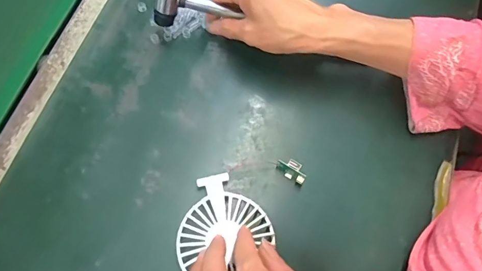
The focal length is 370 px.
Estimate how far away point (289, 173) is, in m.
0.352
